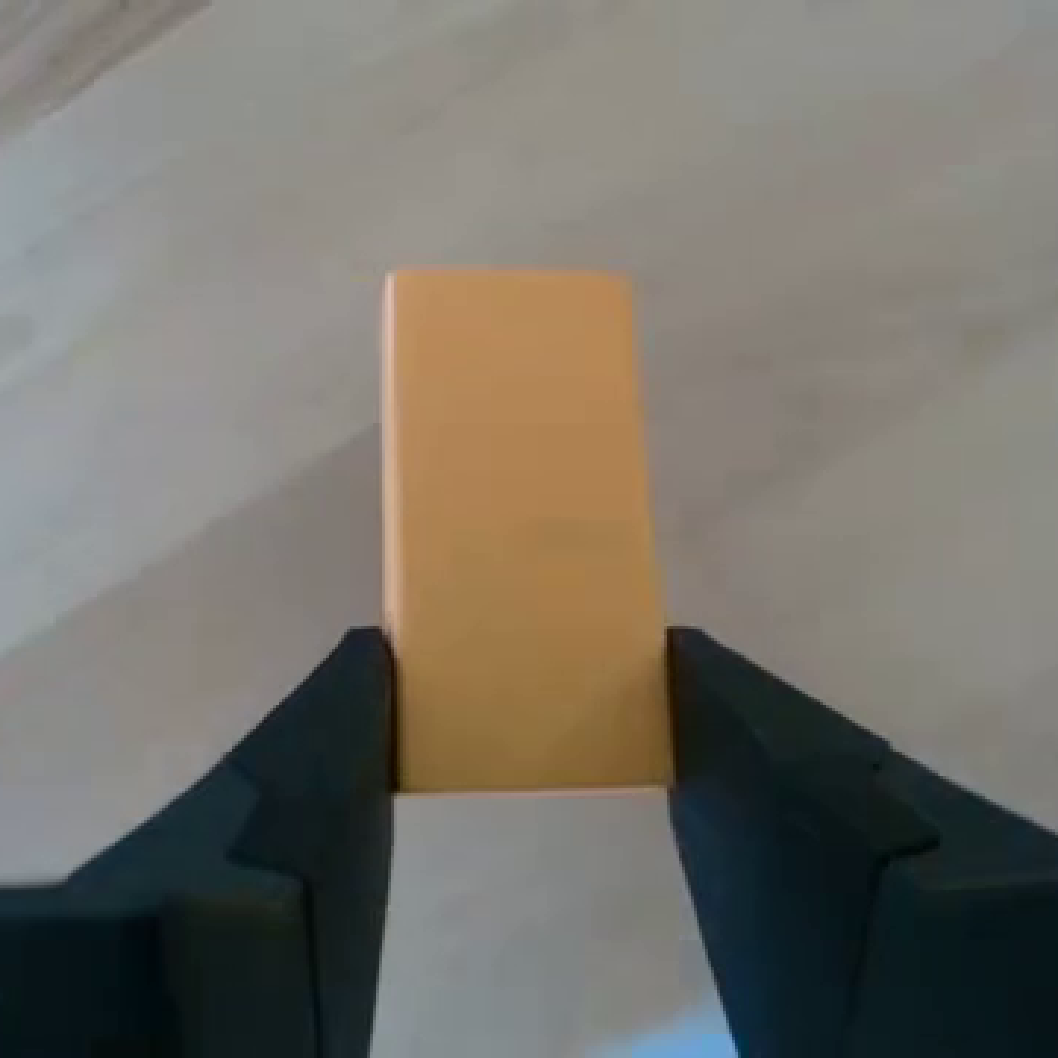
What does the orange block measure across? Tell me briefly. Roughly 3.0 centimetres.
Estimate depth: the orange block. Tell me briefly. 10.4 centimetres or so.
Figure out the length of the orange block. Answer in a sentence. It comes to about 5.9 centimetres.
